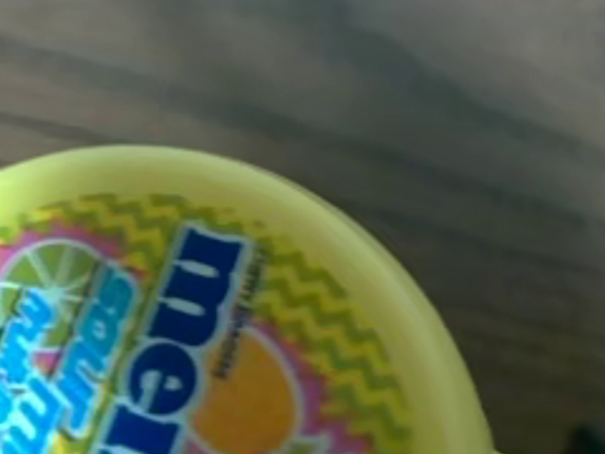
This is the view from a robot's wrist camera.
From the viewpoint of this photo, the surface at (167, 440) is 7.3 centimetres away.
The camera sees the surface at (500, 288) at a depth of 16.5 centimetres.
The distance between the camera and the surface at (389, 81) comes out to 18.7 centimetres.
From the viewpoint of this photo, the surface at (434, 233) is 16.9 centimetres away.
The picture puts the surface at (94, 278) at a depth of 7.9 centimetres.
